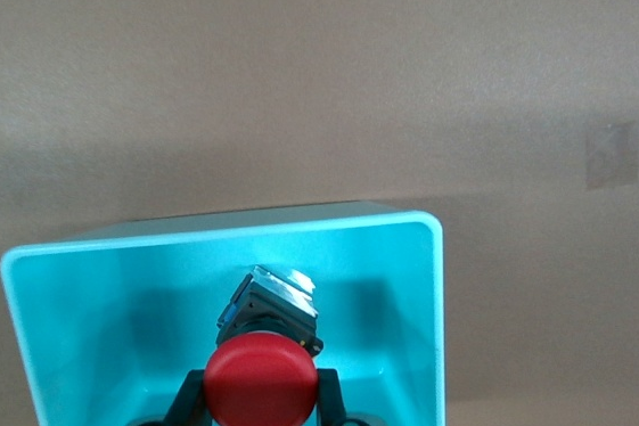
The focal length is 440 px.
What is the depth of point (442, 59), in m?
0.197
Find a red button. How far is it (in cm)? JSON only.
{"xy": [260, 377], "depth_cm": 14.1}
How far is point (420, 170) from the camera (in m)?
0.208
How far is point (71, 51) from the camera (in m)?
0.196
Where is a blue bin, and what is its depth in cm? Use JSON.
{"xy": [116, 305], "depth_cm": 21.4}
